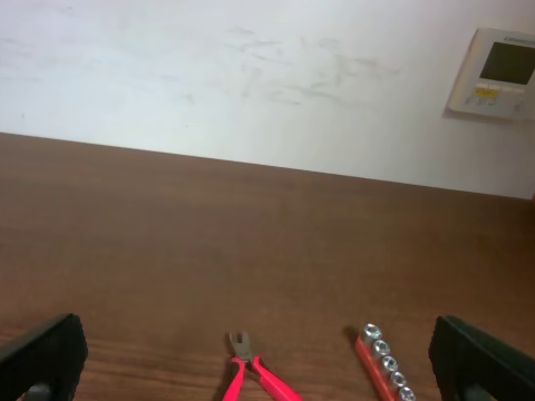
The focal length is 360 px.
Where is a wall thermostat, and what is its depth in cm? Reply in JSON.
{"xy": [514, 72], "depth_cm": 57.4}
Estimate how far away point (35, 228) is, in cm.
39.3
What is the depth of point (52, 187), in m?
0.472
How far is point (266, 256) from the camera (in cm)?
40.8
